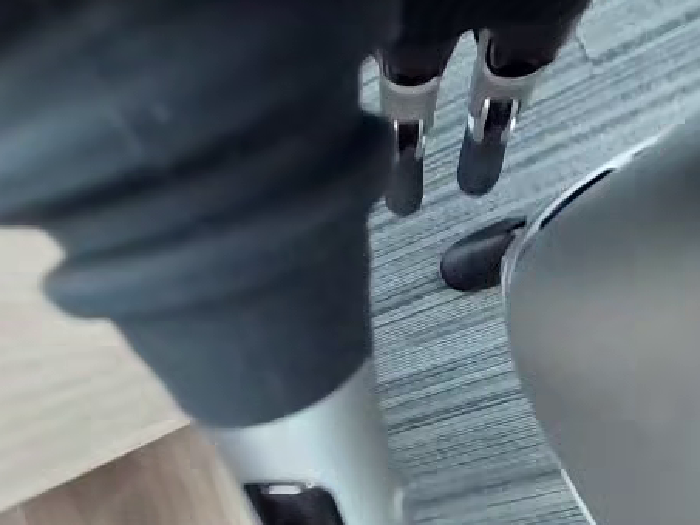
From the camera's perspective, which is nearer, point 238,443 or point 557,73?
point 238,443

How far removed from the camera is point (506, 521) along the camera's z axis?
56.5 centimetres

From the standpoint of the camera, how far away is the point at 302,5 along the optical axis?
4.5 cm

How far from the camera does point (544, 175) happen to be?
58.1 centimetres

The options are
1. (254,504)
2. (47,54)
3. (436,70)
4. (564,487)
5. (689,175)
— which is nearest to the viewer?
(47,54)

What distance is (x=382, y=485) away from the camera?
0.08 metres

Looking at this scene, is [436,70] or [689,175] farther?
[436,70]

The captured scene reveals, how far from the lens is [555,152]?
579 mm

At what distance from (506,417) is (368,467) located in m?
0.57

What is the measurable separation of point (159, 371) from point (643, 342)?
0.12 meters

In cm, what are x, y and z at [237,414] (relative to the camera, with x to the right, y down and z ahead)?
(-1.4, 1.9, 5.6)

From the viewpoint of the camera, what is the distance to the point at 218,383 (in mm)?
56

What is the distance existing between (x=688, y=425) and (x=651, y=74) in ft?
1.84

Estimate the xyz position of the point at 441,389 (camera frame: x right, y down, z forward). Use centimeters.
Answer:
(11.6, 16.4, 59.3)

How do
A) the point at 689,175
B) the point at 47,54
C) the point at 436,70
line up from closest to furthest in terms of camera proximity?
the point at 47,54, the point at 689,175, the point at 436,70

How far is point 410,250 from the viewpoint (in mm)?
612

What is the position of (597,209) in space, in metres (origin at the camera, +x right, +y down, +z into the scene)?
(0.056, -0.012, 0.111)

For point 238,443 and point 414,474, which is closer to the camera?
point 238,443

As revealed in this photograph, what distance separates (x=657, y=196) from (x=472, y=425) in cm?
54.1

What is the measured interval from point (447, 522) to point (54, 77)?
0.66 m

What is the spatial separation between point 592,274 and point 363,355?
0.07 metres

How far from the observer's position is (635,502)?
0.13m

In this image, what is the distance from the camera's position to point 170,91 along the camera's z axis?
45 millimetres
